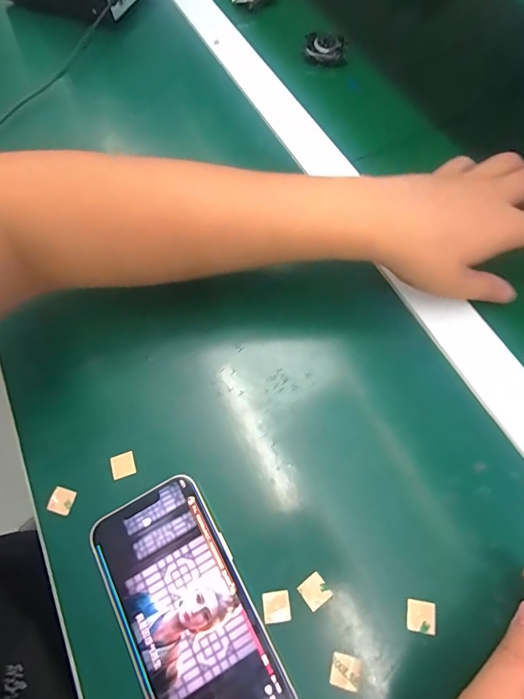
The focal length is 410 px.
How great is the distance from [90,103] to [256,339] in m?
0.37

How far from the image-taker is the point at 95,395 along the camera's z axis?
0.30m

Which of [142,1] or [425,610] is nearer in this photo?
[425,610]

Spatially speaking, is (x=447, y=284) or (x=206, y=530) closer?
(x=206, y=530)

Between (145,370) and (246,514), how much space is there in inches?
5.25

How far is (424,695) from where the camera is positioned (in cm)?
21.7

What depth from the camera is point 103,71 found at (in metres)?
0.47

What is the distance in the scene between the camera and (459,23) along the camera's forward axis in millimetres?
1616

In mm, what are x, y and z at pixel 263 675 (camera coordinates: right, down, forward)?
(1, 175, 219)

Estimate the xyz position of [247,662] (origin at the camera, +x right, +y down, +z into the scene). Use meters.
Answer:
(-0.008, 0.170, 0.222)

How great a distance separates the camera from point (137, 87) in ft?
1.62

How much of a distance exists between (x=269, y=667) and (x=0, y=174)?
0.998 feet

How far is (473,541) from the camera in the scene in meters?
0.24

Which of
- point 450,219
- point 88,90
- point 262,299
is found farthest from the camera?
point 88,90

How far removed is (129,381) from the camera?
0.31 metres

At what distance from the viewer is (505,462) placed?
25.8 cm

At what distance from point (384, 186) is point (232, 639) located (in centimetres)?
28.1

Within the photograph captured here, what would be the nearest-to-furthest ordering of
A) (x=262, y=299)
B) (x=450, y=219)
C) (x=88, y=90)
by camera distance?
1. (x=450, y=219)
2. (x=262, y=299)
3. (x=88, y=90)

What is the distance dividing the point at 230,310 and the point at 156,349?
0.07 m

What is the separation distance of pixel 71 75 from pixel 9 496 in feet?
3.54

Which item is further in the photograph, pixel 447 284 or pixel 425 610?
pixel 447 284

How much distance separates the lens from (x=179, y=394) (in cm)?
31.4

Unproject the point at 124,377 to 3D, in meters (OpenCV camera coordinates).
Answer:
(-0.105, 0.021, 0.313)
